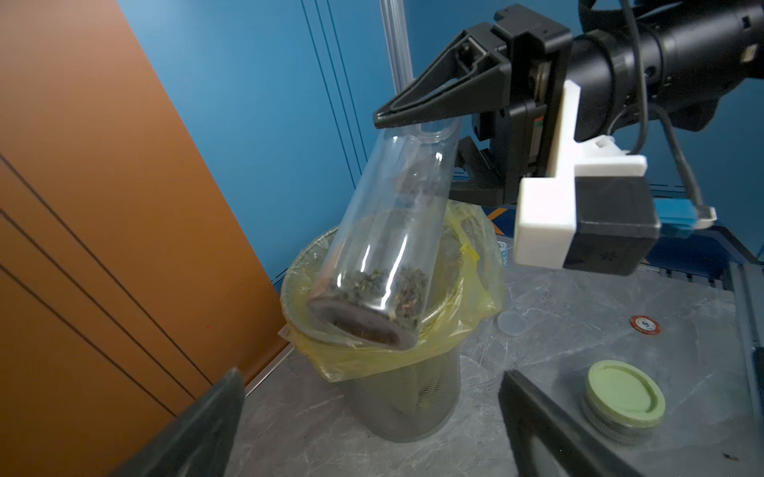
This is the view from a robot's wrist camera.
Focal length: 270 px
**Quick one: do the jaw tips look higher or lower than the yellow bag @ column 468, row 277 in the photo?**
lower

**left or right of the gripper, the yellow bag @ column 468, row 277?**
right

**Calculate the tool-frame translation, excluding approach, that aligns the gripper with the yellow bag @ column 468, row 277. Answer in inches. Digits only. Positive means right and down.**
4.0, 3.2

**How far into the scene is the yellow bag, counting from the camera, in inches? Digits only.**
11.4

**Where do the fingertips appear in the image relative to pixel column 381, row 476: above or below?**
above

